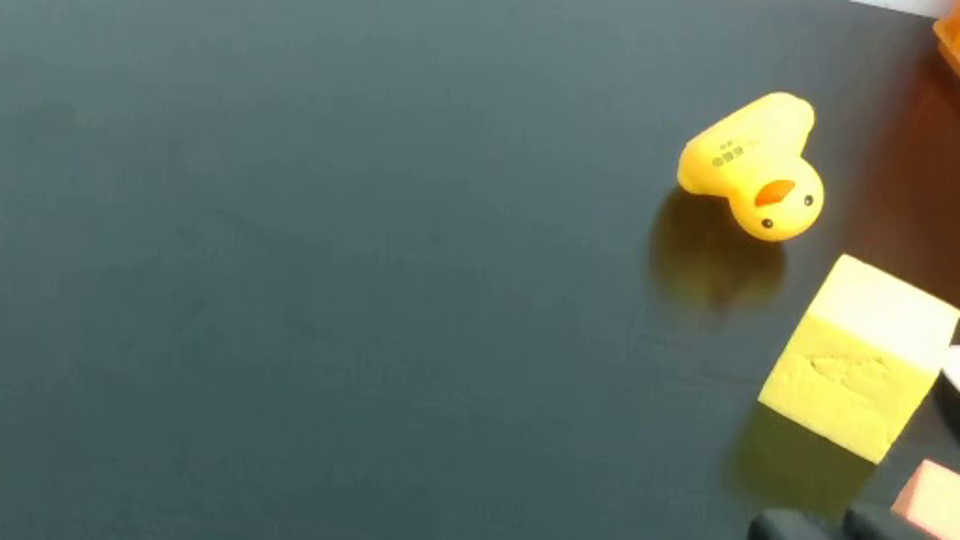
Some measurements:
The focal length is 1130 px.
Jaw opening for the yellow duck? Answer in a sentence.

Measured across, the yellow duck comes to 4.4 cm.

What's the distance to the yellow duck from the camera position? Answer in a sentence.

The distance from the camera to the yellow duck is 37.6 cm.

